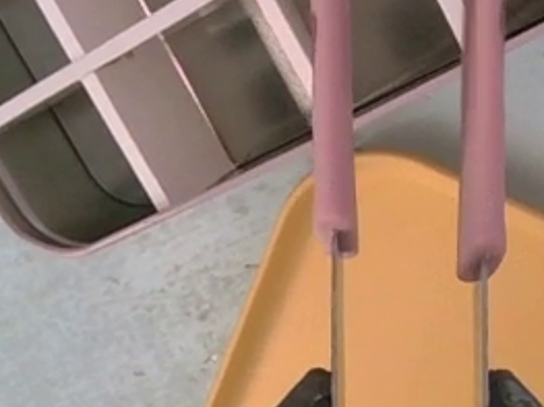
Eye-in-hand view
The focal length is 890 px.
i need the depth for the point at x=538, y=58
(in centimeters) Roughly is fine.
About 26 cm

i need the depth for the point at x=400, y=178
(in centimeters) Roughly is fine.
About 28 cm

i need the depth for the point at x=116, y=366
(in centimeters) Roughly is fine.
About 33 cm

